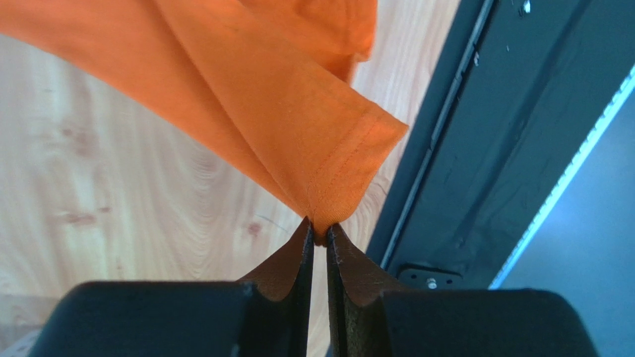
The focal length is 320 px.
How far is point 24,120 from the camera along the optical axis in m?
0.260

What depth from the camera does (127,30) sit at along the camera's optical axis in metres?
0.224

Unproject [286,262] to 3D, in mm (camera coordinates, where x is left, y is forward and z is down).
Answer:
(10, 90, 23)

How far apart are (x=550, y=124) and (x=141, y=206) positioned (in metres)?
0.367

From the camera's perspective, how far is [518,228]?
313mm

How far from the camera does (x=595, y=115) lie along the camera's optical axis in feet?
0.841

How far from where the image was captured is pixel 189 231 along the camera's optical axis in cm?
31.8

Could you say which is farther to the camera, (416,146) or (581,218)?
(581,218)

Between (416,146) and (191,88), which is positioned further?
(416,146)

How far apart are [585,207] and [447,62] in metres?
0.202

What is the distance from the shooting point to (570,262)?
0.338 m

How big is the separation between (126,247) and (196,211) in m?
0.093

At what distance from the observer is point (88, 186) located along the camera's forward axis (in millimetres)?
291

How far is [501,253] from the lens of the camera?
0.329m

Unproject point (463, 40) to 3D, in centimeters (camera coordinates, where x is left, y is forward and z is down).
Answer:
(-10.4, 23.5, -10.4)

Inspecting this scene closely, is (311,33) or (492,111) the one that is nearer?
(311,33)

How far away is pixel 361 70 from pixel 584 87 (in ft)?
0.564

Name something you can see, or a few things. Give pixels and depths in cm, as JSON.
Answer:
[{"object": "black rail", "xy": [484, 171], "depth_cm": 28.4}]
